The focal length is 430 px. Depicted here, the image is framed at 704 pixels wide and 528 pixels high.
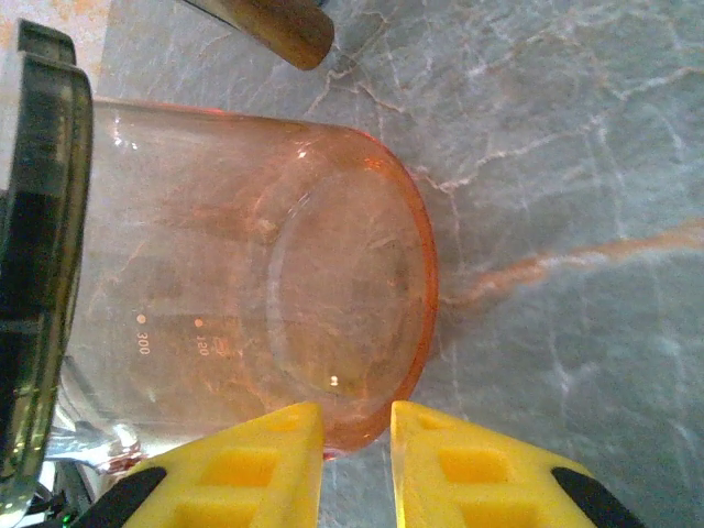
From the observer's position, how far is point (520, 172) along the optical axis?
4.11 inches

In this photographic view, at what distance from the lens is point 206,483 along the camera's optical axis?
0.063 meters

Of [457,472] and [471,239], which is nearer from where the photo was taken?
[457,472]

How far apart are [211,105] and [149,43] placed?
0.169 m

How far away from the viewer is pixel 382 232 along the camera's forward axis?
131 millimetres

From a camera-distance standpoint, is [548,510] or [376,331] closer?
[548,510]

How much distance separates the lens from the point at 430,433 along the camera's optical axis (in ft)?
0.243

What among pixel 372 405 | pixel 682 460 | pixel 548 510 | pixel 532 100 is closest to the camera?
pixel 548 510

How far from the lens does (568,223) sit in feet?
0.312

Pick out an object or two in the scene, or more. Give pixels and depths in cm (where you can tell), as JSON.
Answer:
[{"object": "orange glass server", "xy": [276, 298]}, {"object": "smoky dark dripper", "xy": [39, 276], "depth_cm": 5.4}]

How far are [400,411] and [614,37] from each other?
9.1 cm

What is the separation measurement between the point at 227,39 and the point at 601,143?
21.8 cm

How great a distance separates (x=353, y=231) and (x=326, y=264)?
15 millimetres

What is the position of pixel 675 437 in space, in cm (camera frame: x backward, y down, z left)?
(-7.7, 3.2, -5.8)

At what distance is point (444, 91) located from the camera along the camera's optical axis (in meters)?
0.124

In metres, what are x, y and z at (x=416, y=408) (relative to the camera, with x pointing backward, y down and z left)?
(-0.085, 0.029, -0.012)

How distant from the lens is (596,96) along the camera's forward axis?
0.093 meters

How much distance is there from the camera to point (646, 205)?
3.33 inches
